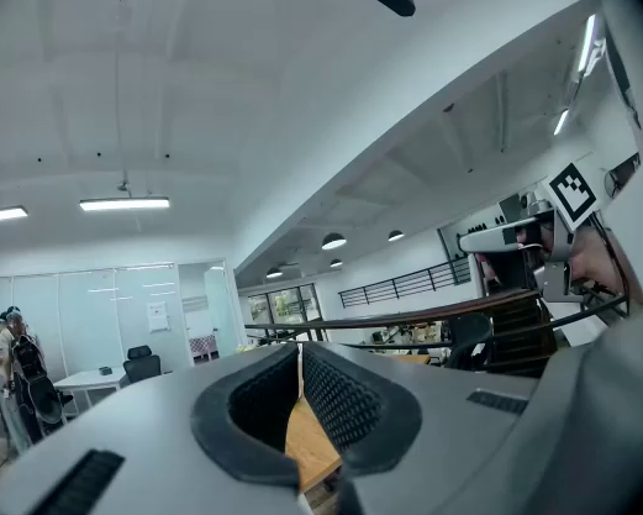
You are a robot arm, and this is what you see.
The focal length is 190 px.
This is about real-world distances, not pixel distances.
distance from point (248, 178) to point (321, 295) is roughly 6.90 metres
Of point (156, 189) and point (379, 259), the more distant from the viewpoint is point (379, 259).
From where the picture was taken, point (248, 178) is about 2.71 metres away.
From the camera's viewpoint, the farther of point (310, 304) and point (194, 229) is point (310, 304).
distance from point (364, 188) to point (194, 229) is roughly 4.46 metres
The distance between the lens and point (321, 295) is 8.76 metres.
